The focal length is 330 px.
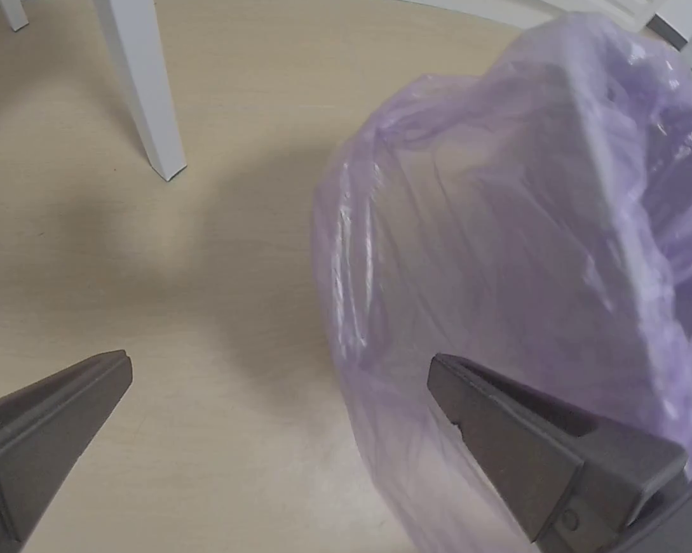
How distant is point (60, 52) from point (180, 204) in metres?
0.28

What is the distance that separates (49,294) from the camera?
213 mm

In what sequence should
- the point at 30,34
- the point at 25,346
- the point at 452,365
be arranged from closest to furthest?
the point at 452,365 → the point at 25,346 → the point at 30,34

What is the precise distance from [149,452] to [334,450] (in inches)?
5.74

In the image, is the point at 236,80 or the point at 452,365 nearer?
the point at 452,365

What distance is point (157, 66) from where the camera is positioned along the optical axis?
149 millimetres

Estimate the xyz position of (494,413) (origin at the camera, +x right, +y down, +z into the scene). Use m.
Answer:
(0.034, 0.032, 0.074)

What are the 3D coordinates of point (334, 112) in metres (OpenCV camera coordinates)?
(-0.008, -0.183, 0.340)

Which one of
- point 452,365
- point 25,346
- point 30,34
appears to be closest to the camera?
point 452,365

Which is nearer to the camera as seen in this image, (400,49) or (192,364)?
(192,364)

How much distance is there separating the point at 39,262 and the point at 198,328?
0.518 ft

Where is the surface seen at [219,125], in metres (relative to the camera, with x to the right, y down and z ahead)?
(-0.127, -0.152, 0.293)

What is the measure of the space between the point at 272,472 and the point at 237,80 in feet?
1.27

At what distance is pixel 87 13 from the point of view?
262 millimetres

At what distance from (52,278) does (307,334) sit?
228 mm

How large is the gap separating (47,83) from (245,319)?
35.8cm

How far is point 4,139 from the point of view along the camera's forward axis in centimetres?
21.0

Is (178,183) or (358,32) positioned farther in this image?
(358,32)

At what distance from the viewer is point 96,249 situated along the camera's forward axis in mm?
233

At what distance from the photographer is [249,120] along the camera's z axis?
0.30 metres

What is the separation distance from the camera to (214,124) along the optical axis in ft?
0.96

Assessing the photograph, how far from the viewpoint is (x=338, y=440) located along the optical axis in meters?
0.27

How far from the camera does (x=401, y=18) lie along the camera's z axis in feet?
1.40
